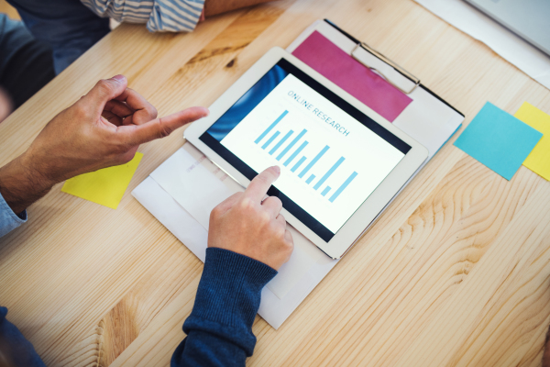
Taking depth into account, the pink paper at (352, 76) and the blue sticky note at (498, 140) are 19 cm apart.
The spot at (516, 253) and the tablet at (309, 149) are 26 cm apart.
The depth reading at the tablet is 42 cm.
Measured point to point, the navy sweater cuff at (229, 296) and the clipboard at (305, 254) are 9 cm apart.
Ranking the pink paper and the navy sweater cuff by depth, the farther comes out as the pink paper.
